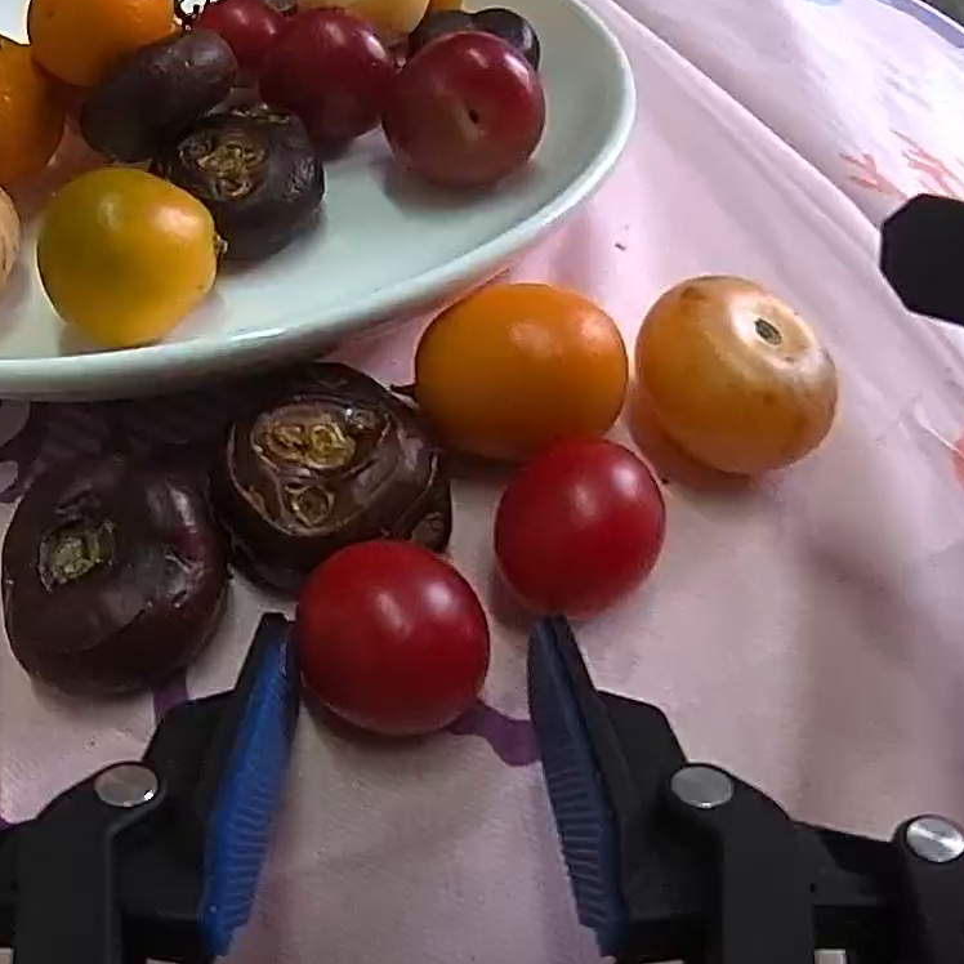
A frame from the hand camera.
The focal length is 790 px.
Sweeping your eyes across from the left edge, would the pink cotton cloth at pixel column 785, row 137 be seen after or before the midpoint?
After
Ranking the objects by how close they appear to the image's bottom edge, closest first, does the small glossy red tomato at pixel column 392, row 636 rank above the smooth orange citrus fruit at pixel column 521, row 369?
Yes
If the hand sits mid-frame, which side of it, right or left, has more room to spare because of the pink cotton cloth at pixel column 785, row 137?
Left
